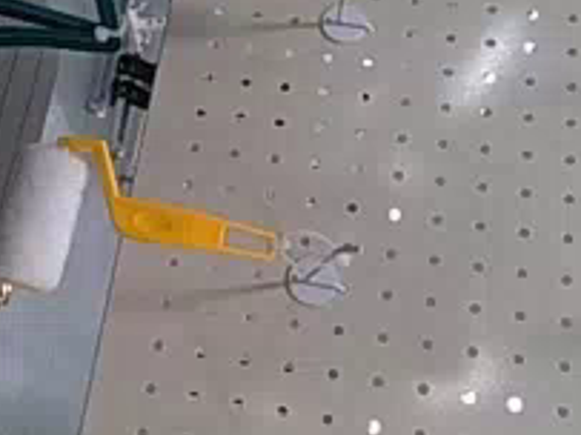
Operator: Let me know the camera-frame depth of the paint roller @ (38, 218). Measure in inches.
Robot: 13 inches
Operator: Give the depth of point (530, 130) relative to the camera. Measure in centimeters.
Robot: 48 centimeters
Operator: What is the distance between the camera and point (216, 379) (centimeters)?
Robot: 40 centimeters
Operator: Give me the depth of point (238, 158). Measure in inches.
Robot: 18 inches
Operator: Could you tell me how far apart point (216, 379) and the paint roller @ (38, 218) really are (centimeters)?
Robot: 16 centimeters
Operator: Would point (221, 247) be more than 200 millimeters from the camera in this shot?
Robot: yes
